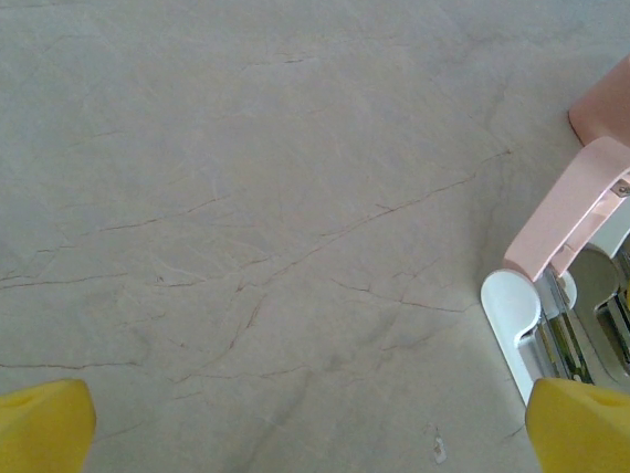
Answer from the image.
What's the depth to point (574, 418)? Measure in cm.
7.9 cm
Which object, point (27, 254) or point (307, 291), has more distance to the camera?
point (307, 291)
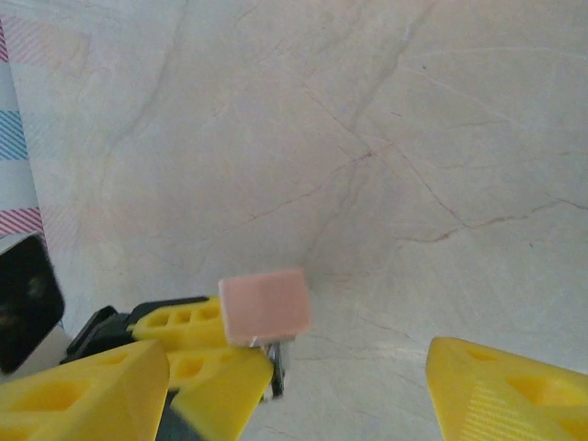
What's the depth to point (446, 254)? Measure in cm.
16.5 cm
Which object, point (347, 323) or point (51, 225), has more distance to the camera?
point (51, 225)
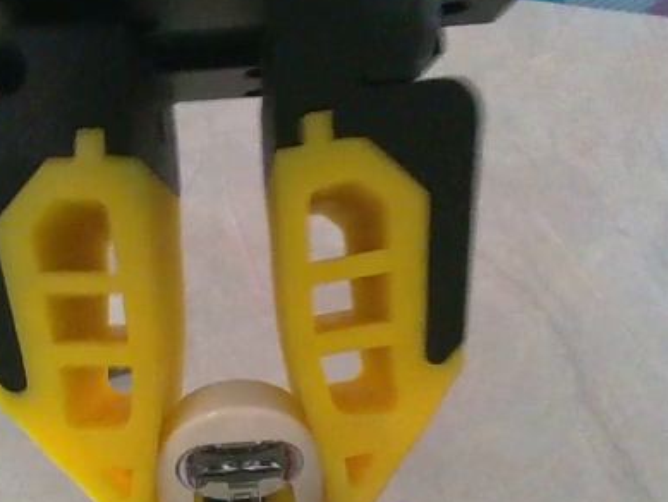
What's the depth to point (455, 189)? Measure in cm.
9.0 cm
Which object, point (471, 76) or point (500, 418), has more distance to the camera?
point (471, 76)
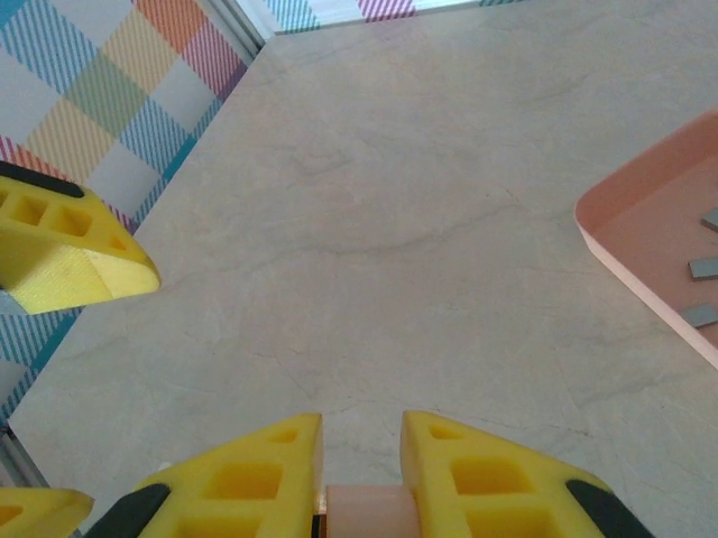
What's the depth to point (31, 383)? Measure in cm.
64.8 cm
Which object, point (461, 83) or point (333, 385), has more distance to the camera?
point (461, 83)
